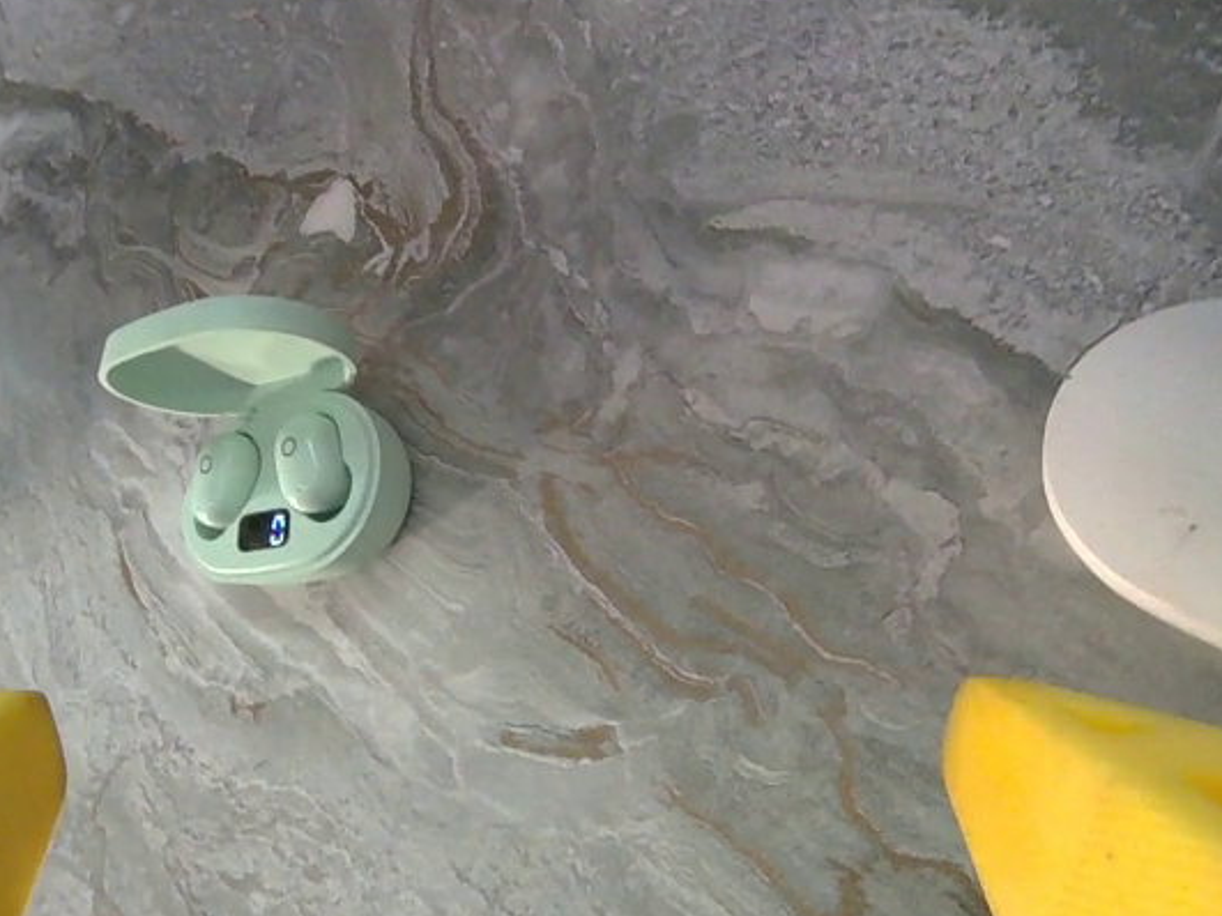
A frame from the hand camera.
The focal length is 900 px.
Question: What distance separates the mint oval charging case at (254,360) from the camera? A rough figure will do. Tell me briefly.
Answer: Close to 8in.

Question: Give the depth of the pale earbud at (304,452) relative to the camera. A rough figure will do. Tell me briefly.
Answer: Depth: 7in.

